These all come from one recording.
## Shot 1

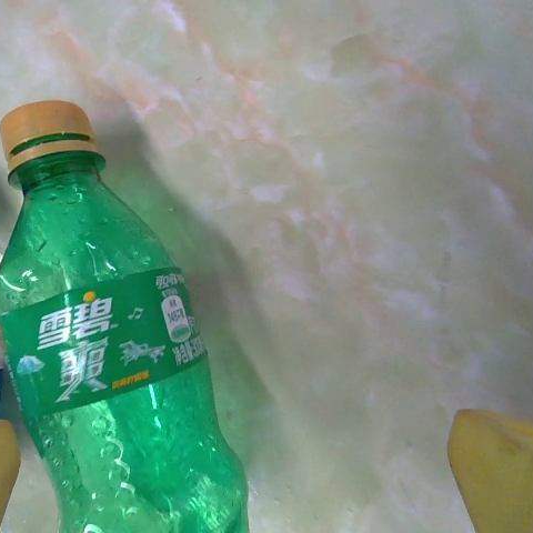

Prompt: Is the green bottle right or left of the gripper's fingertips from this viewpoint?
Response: left

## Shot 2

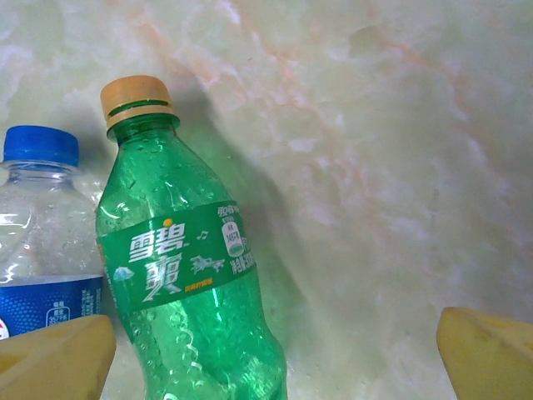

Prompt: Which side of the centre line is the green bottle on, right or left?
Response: left

